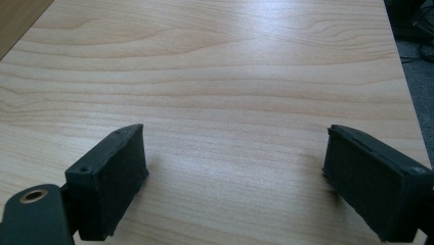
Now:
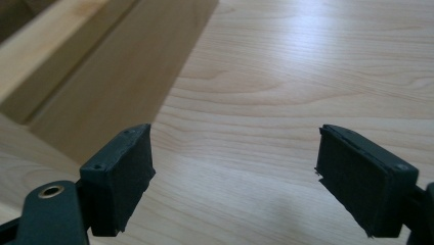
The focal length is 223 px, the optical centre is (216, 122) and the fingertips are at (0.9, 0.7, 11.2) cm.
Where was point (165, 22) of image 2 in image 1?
out of view
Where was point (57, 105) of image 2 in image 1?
out of view
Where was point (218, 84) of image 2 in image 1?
[82, 34]
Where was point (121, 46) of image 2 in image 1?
out of view
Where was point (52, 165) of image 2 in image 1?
out of view
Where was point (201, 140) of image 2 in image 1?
[40, 103]
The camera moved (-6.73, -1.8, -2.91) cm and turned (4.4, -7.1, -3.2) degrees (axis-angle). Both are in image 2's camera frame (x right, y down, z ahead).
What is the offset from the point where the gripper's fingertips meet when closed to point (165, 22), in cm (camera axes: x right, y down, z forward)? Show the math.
Same point in image 1: out of view, so can't triangulate
Depth by eye ≈ 15.8 cm
Right of the camera = (x - centre x) * depth / focal length = (165 - 216) * 15.8 / 223 = -3.6 cm
Down from the camera = (y - centre y) * depth / focal length = (22 - 122) * 15.8 / 223 = -7.1 cm
Offset = (right, down, depth) - fingertips = (-3.6, -7.1, 15.8) - (0.9, 0.7, 11.2) = (-4.5, -7.8, 4.6) cm
Between the fingers? no
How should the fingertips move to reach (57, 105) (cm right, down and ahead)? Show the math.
Same point in image 1: out of view, so can't triangulate
Depth by eye ≈ 9.1 cm
Right of the camera = (x - centre x) * depth / focal length = (57 - 216) * 9.1 / 223 = -6.5 cm
Down from the camera = (y - centre y) * depth / focal length = (105 - 122) * 9.1 / 223 = -0.7 cm
Offset = (right, down, depth) - fingertips = (-6.5, -0.7, 9.1) - (0.9, 0.7, 11.2) = (-7.4, -1.4, -2.1) cm
Between the fingers? no
